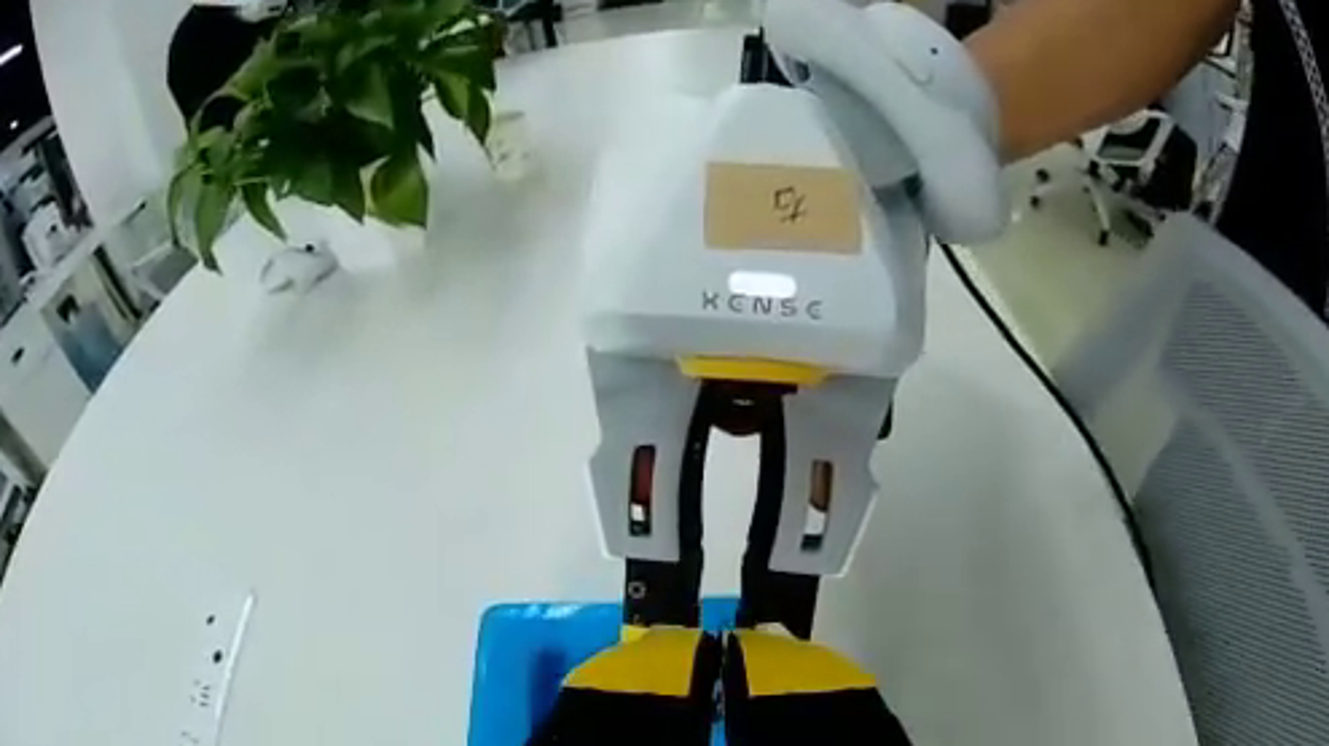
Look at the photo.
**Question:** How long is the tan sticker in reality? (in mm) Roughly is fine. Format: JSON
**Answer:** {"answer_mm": 25}

